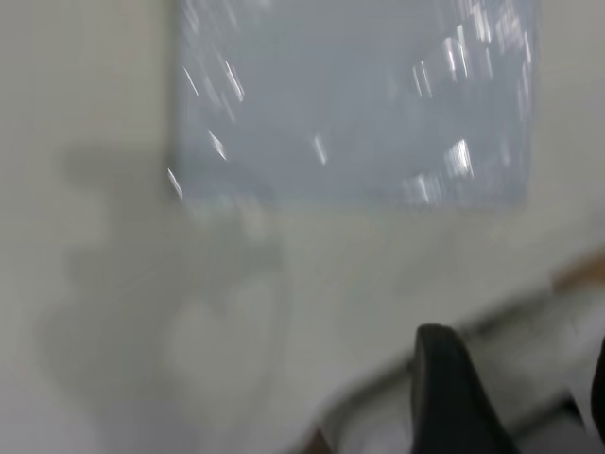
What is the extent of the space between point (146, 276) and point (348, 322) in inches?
6.96

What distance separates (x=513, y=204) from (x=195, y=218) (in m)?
0.293

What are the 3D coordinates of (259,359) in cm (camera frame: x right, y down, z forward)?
(-4.2, 10.8, 49.6)

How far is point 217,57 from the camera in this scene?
1.536 ft

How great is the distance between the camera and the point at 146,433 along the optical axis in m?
0.477

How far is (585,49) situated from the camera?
0.548 m

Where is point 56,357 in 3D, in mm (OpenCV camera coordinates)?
(-197, 97, 455)

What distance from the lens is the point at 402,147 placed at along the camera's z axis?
0.512 m

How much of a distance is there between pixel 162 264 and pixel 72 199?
8.4 centimetres

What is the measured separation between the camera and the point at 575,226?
0.562 m

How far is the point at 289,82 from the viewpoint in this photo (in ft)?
1.585

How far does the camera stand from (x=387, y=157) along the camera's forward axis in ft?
1.669

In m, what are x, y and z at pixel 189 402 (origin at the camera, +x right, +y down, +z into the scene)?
(-0.099, 0.140, 0.484)

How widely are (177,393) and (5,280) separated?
16.0cm

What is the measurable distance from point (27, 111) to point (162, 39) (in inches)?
4.52

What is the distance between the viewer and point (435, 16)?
510mm

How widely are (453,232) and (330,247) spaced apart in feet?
0.386

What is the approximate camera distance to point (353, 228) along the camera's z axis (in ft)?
1.662
